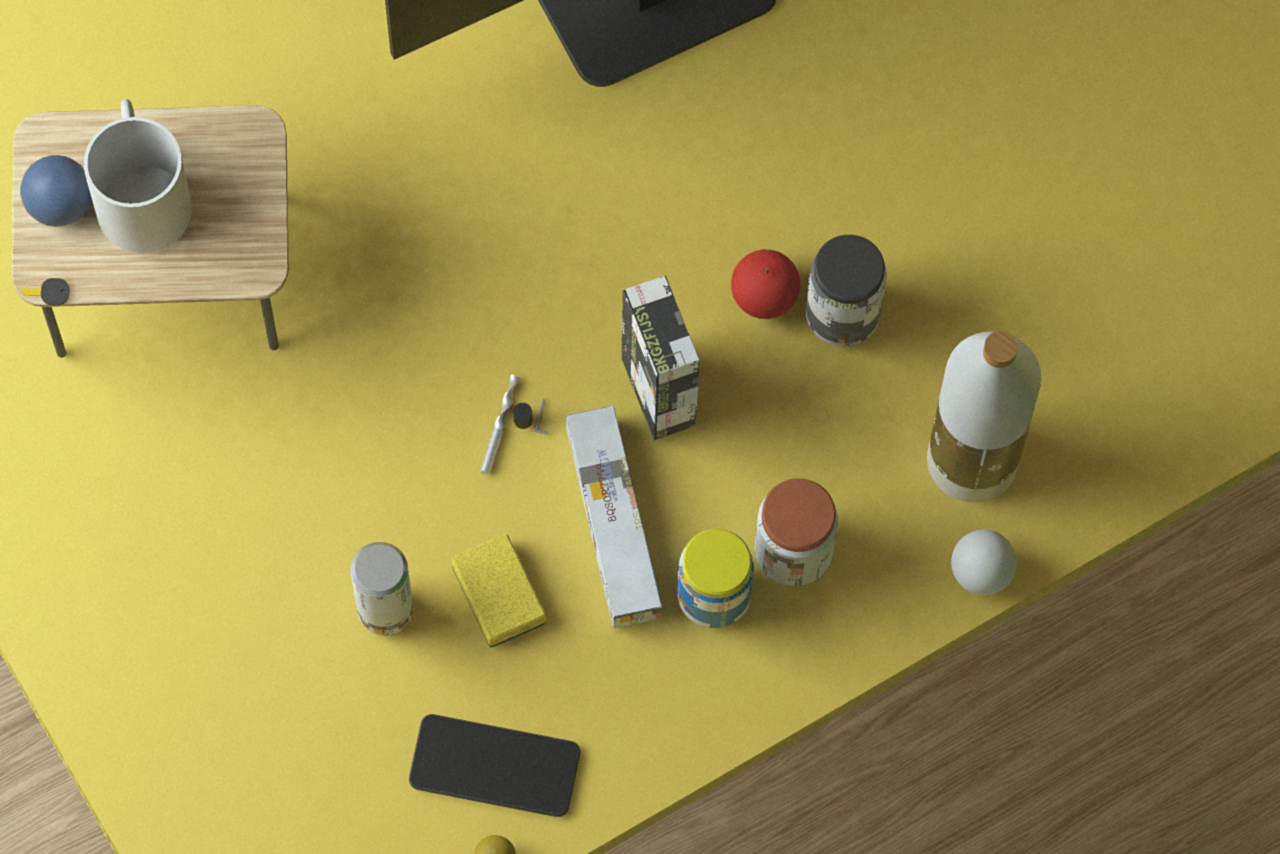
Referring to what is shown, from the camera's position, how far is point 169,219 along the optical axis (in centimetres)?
407.4

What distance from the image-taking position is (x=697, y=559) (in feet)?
13.479

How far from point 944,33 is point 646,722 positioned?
77.2 centimetres

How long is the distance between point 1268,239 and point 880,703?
94.0 centimetres

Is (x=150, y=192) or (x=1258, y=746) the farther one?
(x=1258, y=746)

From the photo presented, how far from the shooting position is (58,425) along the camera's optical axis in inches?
167.64

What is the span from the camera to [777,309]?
426.0cm

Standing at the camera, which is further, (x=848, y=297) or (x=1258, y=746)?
(x=1258, y=746)

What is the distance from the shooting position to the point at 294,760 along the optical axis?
13.615ft

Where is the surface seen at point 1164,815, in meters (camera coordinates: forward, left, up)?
(5.013, -0.595, -0.441)

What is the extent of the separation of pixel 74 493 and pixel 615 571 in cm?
52.7

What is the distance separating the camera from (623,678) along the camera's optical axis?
418.0cm

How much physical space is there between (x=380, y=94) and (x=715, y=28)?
33.9 cm

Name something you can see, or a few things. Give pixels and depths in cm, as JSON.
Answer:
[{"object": "cap", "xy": [522, 415], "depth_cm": 423.9}, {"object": "bottle", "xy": [983, 416], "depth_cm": 402.0}]

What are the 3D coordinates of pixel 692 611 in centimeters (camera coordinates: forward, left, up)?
(416.6, -4.9, -17.4)

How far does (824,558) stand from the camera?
4160 millimetres

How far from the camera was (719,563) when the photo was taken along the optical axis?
4107mm
